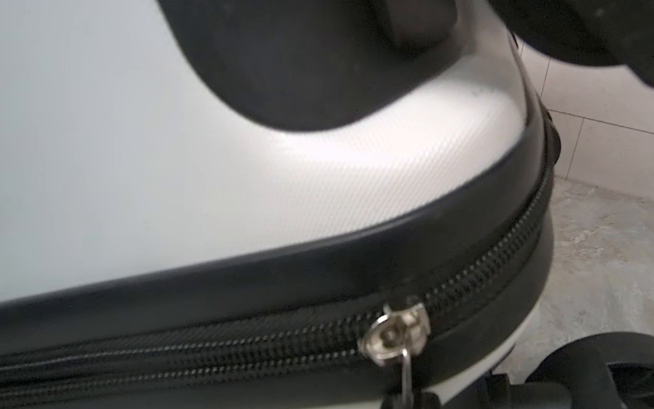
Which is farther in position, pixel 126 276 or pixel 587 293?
pixel 587 293

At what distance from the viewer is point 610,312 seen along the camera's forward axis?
1.117 ft

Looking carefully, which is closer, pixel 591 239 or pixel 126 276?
pixel 126 276

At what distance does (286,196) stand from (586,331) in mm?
343

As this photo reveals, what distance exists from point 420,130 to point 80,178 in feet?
0.222

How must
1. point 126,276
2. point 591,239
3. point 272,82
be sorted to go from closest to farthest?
point 272,82 → point 126,276 → point 591,239

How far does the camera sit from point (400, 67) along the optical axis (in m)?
0.082

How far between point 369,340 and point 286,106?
48 mm

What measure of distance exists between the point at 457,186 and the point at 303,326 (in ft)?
0.143

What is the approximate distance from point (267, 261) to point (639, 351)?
0.485ft

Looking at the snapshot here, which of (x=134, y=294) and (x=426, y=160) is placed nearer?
(x=426, y=160)

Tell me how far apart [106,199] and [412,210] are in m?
0.061

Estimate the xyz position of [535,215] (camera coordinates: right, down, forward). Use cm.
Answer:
(5.1, 0.3, 9.6)

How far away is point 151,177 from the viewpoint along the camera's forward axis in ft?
0.298

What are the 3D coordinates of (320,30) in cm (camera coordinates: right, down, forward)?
(-0.1, -2.8, 7.4)

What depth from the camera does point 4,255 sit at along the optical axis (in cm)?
11.2

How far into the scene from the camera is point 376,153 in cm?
8.1

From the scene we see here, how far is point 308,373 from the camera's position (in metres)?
0.102

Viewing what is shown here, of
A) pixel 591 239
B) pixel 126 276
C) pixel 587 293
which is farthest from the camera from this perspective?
pixel 591 239

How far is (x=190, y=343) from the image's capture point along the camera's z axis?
4.24 inches

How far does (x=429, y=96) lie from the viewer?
8.3 cm

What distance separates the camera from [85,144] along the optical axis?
0.092 meters

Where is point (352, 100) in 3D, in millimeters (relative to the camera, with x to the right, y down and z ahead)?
(5, -18, 80)
